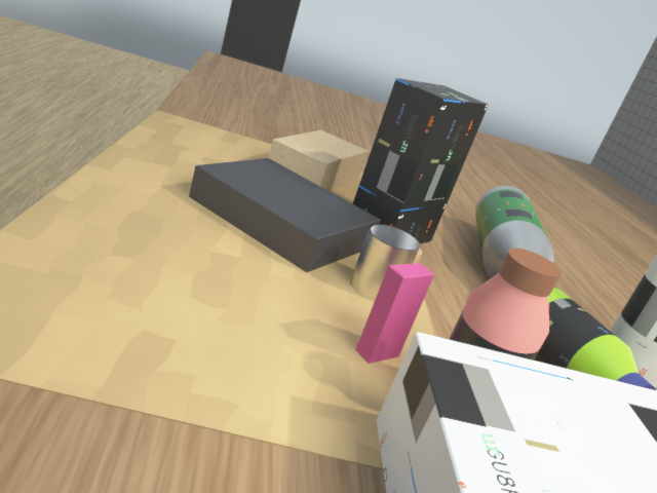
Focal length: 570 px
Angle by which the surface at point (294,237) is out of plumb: 0 degrees
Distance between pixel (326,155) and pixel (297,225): 19.6 cm
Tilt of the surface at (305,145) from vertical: 90 degrees
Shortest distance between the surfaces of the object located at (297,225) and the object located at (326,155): 4.1 cm
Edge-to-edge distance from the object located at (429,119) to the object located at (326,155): 6.4 cm
